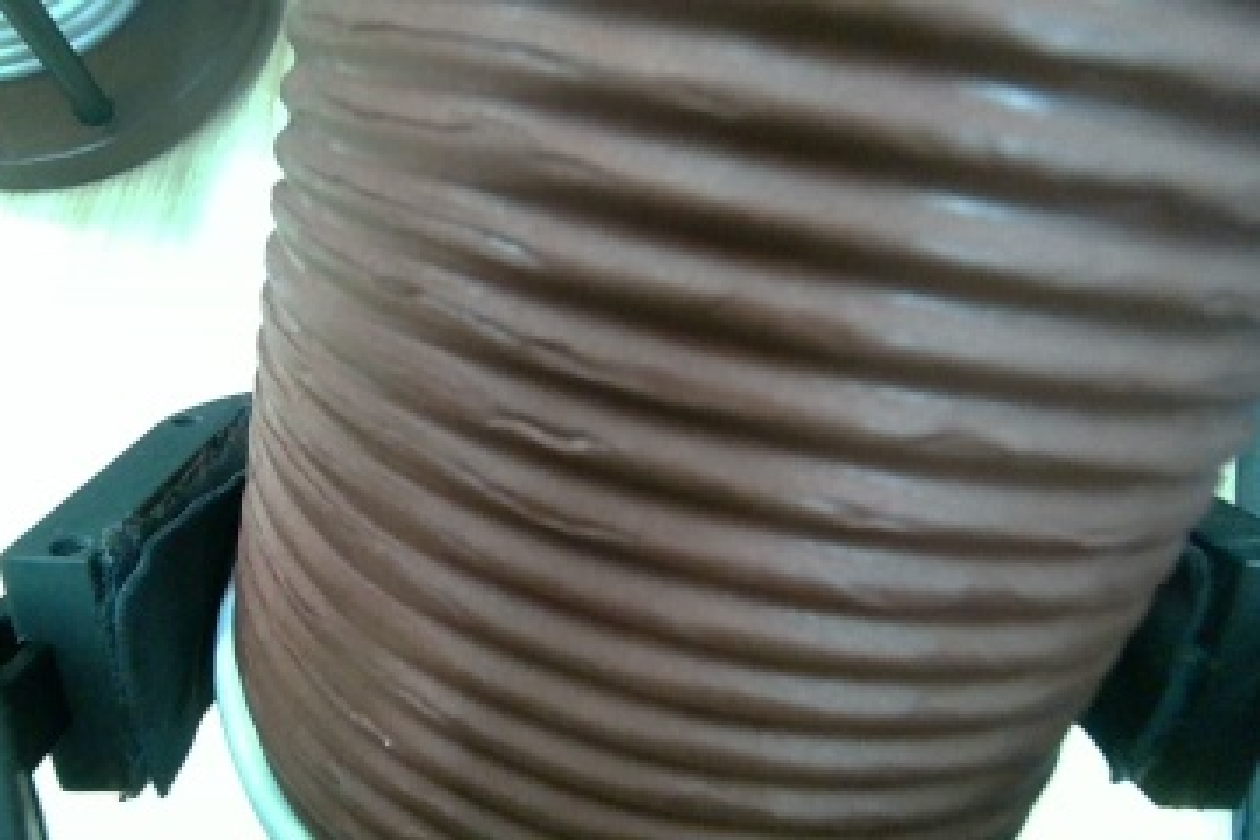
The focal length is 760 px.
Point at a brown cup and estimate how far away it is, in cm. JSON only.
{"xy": [764, 421], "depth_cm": 4.4}
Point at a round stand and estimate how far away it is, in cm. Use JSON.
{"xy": [29, 106], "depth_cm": 16.3}
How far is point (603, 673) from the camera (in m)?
0.049
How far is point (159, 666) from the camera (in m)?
0.073
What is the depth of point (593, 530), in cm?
4.8
